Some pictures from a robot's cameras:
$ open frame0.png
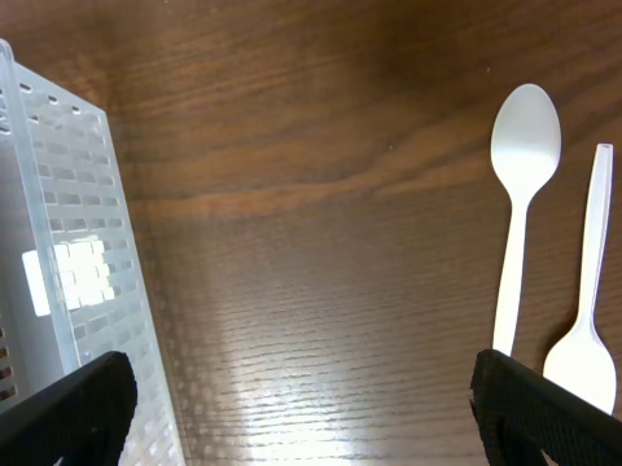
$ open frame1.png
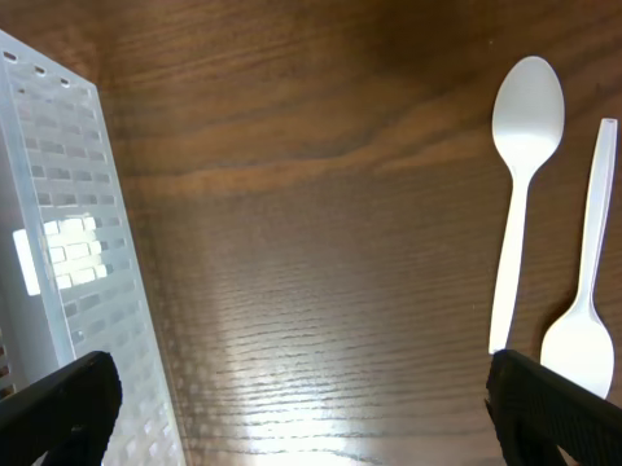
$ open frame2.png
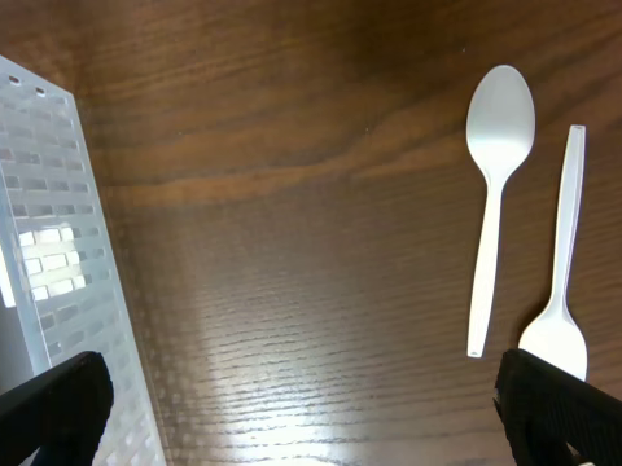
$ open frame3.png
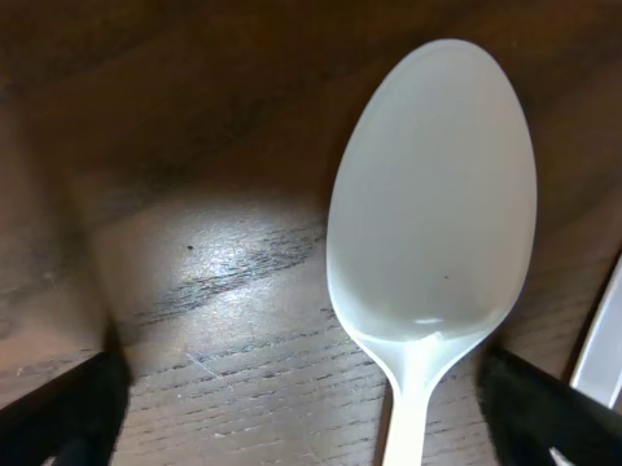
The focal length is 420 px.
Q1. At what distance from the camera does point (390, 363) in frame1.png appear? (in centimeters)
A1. 26

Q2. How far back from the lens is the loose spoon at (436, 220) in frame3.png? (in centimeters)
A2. 8

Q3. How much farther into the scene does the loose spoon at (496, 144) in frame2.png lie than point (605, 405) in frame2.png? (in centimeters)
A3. 17

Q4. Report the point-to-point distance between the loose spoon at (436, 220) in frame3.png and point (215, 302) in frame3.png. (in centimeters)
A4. 5

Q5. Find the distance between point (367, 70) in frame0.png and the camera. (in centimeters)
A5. 25

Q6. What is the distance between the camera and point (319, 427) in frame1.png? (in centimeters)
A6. 27

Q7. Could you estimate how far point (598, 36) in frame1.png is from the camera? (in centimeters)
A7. 23

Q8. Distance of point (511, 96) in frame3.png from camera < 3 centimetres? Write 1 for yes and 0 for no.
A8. 0

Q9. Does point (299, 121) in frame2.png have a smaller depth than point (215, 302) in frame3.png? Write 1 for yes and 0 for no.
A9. 0

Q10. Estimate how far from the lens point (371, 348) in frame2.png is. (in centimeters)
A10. 26

